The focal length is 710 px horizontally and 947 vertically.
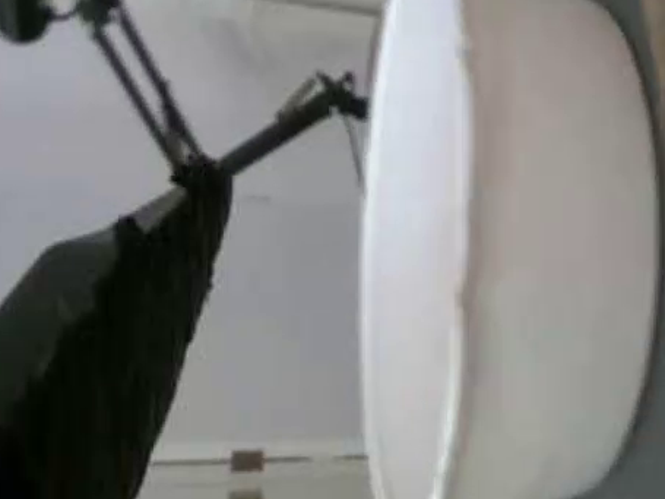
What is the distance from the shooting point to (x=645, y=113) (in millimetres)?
280

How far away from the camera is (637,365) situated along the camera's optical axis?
0.278 meters

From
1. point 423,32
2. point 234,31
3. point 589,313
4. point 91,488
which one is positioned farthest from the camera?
point 234,31

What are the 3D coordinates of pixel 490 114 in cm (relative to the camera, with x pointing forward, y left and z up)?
(25.1, -5.7, 3.6)

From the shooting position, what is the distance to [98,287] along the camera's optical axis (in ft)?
0.327

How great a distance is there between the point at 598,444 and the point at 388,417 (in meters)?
0.148

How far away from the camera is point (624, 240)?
0.267m

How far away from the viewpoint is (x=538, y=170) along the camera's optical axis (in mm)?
256

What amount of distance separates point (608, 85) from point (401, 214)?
0.615ft

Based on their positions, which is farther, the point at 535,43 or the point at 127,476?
the point at 535,43

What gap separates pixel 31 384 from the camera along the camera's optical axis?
8.8cm

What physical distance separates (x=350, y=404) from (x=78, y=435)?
1001 mm

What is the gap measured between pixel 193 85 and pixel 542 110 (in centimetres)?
85.1

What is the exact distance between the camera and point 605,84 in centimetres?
27.9

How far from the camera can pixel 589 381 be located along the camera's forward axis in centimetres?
27.4

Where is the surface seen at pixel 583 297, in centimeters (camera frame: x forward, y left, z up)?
(26.4, -9.6, -1.4)

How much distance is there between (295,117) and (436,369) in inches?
18.76

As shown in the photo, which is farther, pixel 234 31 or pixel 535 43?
pixel 234 31

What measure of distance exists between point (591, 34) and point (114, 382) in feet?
0.812

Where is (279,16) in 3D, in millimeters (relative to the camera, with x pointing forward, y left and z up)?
(1001, 69, 242)

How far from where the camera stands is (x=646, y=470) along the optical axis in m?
0.283

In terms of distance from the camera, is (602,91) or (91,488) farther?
(602,91)

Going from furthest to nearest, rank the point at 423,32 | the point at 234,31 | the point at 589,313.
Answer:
the point at 234,31, the point at 423,32, the point at 589,313
